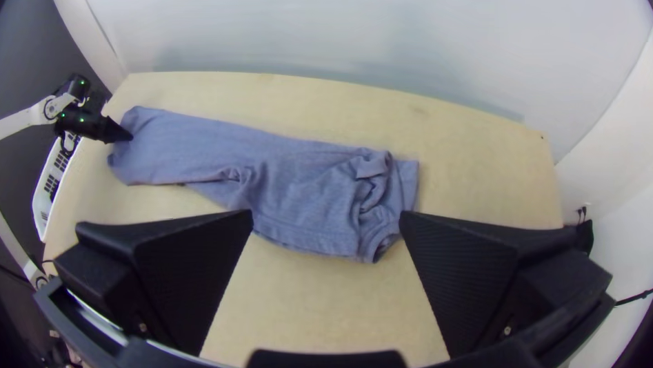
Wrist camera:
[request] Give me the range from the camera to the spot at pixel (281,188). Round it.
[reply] Around 31 cm
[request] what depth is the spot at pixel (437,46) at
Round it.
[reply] Around 39 cm
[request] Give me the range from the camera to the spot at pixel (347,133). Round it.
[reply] Around 36 cm
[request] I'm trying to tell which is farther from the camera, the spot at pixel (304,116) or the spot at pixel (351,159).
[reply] The spot at pixel (304,116)
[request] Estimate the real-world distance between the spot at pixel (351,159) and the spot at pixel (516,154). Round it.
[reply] Around 31 cm
